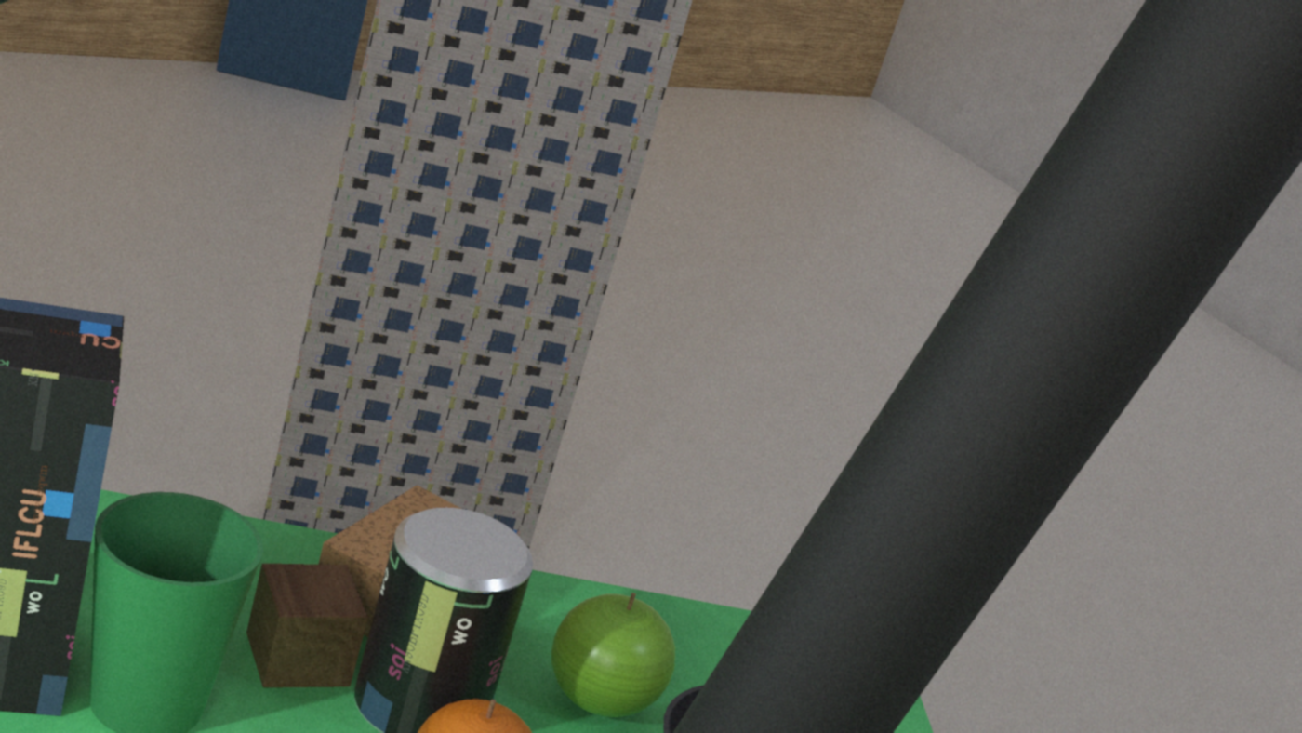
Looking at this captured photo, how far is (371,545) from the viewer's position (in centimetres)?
107.2

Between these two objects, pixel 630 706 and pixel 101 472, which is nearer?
pixel 101 472

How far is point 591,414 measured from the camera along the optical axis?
124.75 inches

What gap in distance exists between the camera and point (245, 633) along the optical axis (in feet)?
3.413

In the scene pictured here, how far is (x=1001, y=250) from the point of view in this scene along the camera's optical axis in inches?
22.57

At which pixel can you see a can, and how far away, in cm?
[441,617], 95.4 cm

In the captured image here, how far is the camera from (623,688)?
1032 mm

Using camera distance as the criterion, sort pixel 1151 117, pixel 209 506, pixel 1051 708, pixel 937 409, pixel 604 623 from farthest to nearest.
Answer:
pixel 1051 708 → pixel 604 623 → pixel 209 506 → pixel 937 409 → pixel 1151 117

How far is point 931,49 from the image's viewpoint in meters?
5.201

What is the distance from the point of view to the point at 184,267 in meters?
3.230

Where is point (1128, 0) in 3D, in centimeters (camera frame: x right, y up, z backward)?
(118.8, 91.1, -466.9)

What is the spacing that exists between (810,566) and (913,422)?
0.210ft

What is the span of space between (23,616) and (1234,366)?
3.728 m

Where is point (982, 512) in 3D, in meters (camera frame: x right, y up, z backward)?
(0.104, -0.045, -0.586)

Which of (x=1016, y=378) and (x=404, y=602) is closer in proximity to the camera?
(x=1016, y=378)

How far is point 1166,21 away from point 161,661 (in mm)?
592

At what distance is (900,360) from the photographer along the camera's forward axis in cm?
374.6

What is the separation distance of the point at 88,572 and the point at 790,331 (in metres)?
2.740
